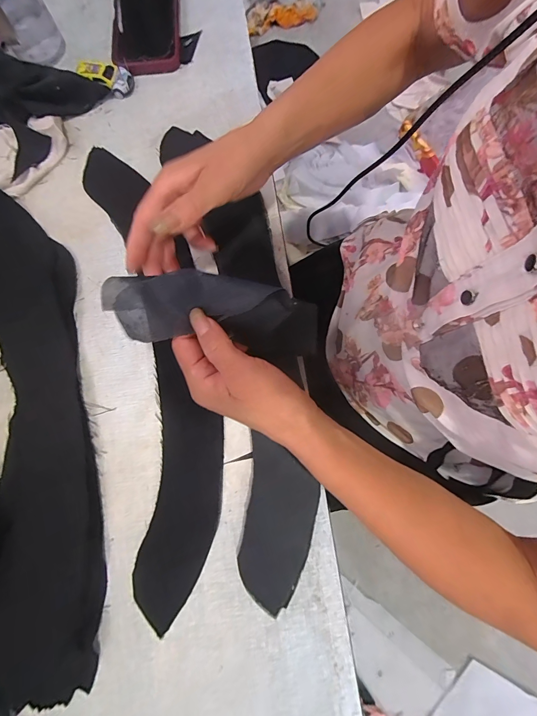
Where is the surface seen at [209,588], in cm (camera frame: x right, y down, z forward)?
(-5.4, 19.9, 31.4)

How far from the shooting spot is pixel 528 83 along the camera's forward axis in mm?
175

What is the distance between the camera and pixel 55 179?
1.159ft

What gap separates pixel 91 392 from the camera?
1.078ft

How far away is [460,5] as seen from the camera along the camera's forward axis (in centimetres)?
22.5

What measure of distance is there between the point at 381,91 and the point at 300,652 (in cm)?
48.6

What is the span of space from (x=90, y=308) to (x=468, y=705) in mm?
945

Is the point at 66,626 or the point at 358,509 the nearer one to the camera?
the point at 358,509

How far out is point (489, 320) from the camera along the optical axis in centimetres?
22.2

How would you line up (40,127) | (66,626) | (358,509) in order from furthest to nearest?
(40,127) > (66,626) > (358,509)

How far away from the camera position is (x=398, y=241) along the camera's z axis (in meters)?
0.38

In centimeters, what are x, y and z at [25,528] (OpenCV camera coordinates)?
(-22.0, 15.0, 30.4)

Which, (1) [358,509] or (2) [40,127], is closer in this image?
(1) [358,509]

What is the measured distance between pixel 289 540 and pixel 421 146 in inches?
30.06

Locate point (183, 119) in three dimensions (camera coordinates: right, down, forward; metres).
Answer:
(-0.099, -0.276, 0.363)

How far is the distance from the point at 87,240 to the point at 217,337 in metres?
0.23

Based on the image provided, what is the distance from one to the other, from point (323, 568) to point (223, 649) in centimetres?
10.7

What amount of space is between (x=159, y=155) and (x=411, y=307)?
1.010ft

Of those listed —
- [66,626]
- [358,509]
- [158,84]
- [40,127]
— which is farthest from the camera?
[158,84]

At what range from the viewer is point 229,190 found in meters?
0.23

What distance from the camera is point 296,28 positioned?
848 mm

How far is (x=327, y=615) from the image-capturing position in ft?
1.03

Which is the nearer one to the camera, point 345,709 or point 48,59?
point 345,709
